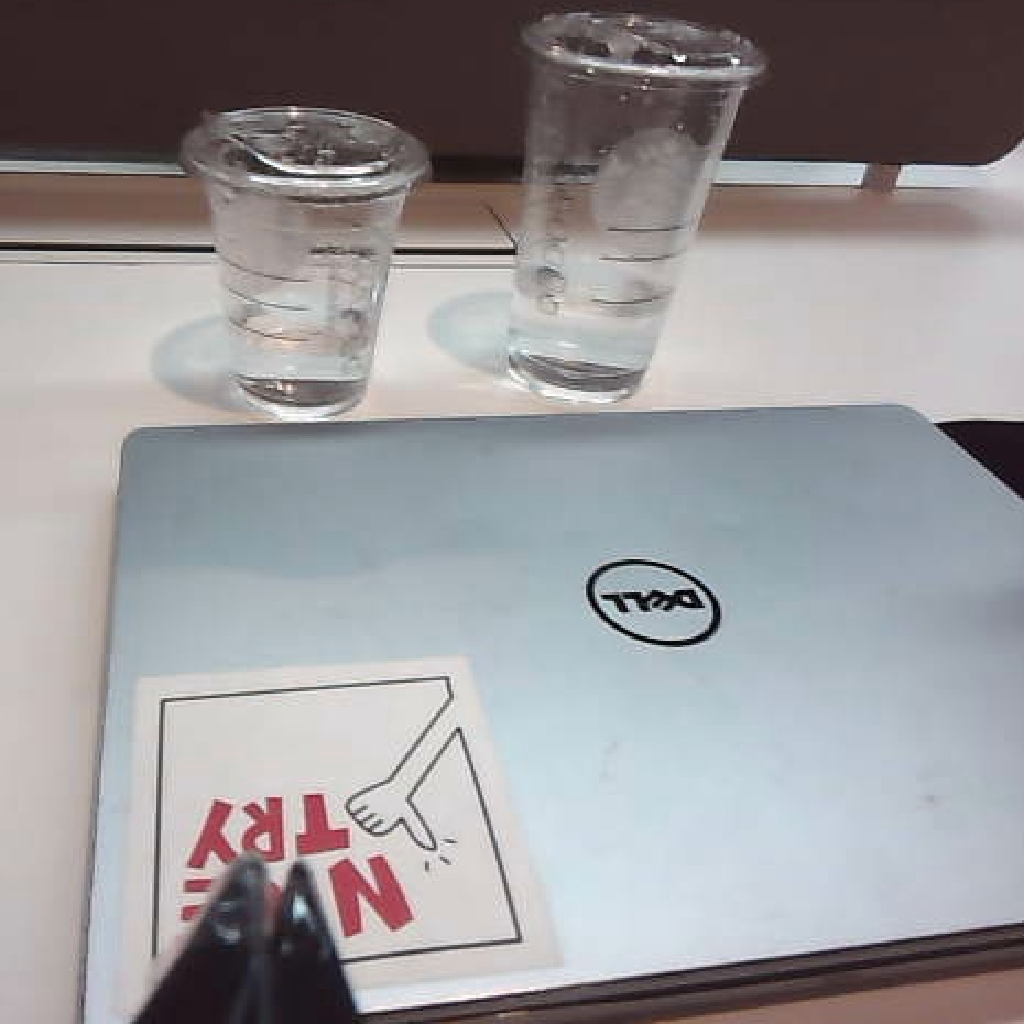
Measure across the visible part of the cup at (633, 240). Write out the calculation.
Real size ≈ 15.8 cm
Edges: (627, 394), (644, 16)
Size in the image = √((644 − 627)² + (394 − 16)²) = 378 px
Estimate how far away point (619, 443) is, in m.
0.389
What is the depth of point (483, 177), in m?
0.726
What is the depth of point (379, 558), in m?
0.321
